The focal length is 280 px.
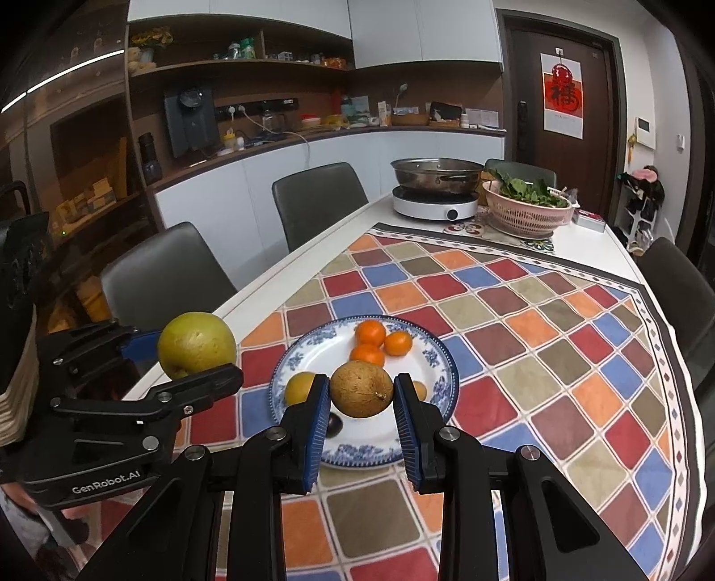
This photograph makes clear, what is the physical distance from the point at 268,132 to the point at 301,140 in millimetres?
308

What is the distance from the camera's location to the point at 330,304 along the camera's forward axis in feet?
1.456

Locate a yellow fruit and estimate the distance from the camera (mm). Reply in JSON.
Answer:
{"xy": [299, 388], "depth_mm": 262}

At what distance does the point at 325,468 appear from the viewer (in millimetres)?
234

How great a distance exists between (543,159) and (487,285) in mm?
1944

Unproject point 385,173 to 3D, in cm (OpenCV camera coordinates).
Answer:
(17.4, -96.8, 181.1)

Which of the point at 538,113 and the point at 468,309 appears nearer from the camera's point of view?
the point at 468,309

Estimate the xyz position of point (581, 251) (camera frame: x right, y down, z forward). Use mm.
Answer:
(563, -144, 529)

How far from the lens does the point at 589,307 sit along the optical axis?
368 millimetres

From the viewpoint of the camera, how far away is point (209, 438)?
26.0 centimetres

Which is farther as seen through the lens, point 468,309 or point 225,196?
point 225,196

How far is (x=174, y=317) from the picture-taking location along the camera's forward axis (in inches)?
26.14

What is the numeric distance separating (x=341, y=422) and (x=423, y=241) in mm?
465

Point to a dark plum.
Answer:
[333, 424]

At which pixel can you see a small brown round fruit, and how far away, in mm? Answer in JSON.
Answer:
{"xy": [361, 390], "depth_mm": 105}

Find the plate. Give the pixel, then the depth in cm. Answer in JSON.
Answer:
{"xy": [312, 352], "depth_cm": 35.0}

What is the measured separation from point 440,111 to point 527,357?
6.315ft

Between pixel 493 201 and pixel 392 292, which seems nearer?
pixel 392 292

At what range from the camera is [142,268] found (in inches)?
23.75

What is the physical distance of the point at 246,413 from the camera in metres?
0.289

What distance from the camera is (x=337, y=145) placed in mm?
1348
